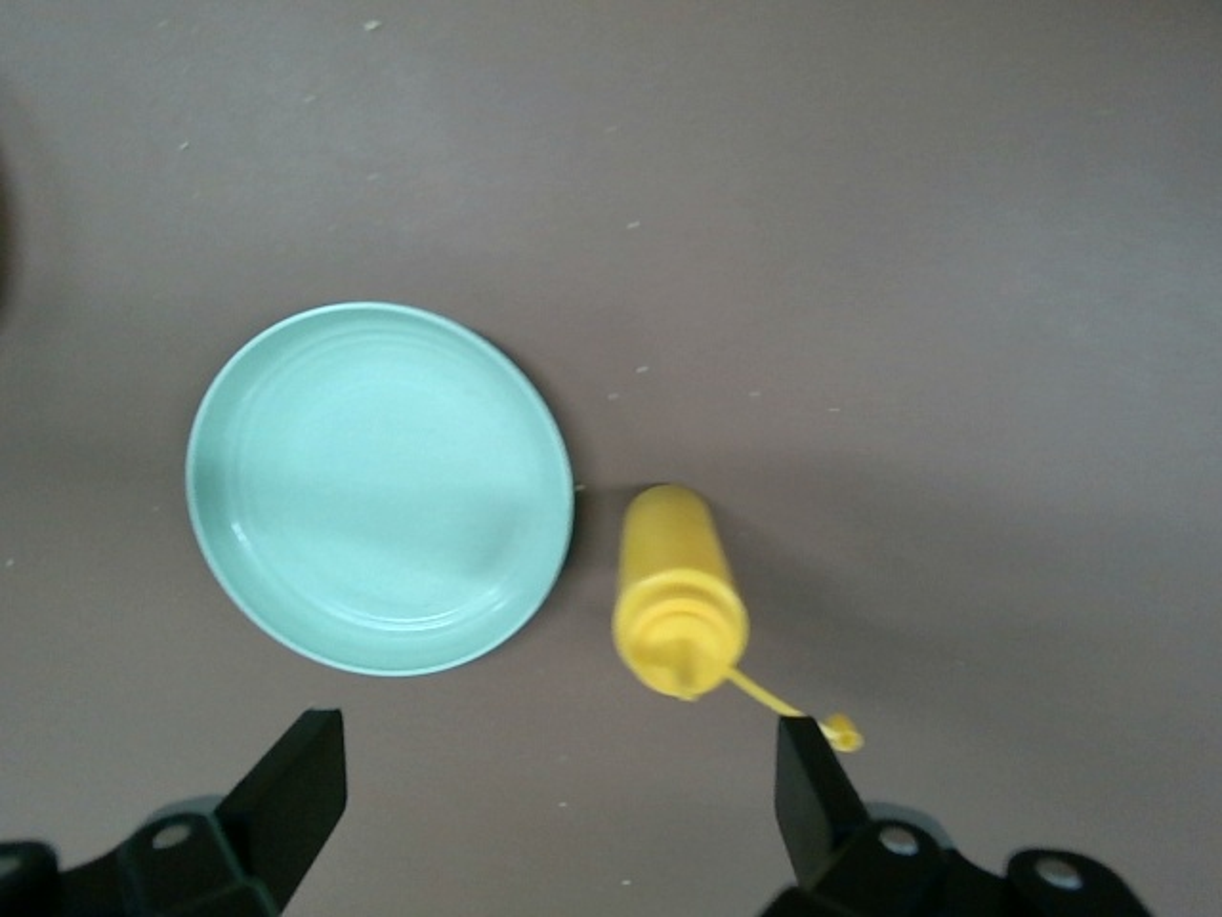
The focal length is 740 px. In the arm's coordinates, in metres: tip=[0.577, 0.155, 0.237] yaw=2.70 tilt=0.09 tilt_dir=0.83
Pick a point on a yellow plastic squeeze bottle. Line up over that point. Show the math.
Yellow plastic squeeze bottle: at (680, 616)
Spot straight below the gripper: (602, 484)
Error right in the image ≈ 0.032 m
Error up in the image ≈ -0.015 m
Image right, in the arm's axes = (cos(yaw), sin(yaw)) = (cos(2.70), sin(2.70)) = (-0.904, 0.427)
Image up, in the arm's axes = (-sin(yaw), cos(yaw)) = (-0.427, -0.904)
Move = error right · image right + error up · image up = 0.032 · (-0.904, 0.427) + (-0.015) · (-0.427, -0.904) = (-0.023, 0.027) m
Target = tip + move = (0.577, 0.155) + (-0.023, 0.027) = (0.554, 0.182) m
Distance to move = √((-0.023)² + 0.027²) = 0.035 m
Lined up already (within 0.02 m)? 0.035 ≥ 0.02, so no
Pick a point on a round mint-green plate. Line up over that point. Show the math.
Round mint-green plate: at (379, 478)
Spot straight below the gripper: (602, 484)
Error right in the image ≈ -0.120 m
Error up in the image ≈ 0.005 m
Image right, in the arm's axes = (cos(yaw), sin(yaw)) = (cos(2.70), sin(2.70)) = (-0.904, 0.427)
Image up, in the arm's axes = (-sin(yaw), cos(yaw)) = (-0.427, -0.904)
Move = error right · image right + error up · image up = -0.120 · (-0.904, 0.427) + 0.005 · (-0.427, -0.904) = (0.106, -0.056) m
Target = tip + move = (0.577, 0.155) + (0.106, -0.056) = (0.683, 0.099) m
Distance to move = √(0.106² + (-0.056)²) = 0.120 m
Lined up already (within 0.02 m)? 0.120 ≥ 0.02, so no
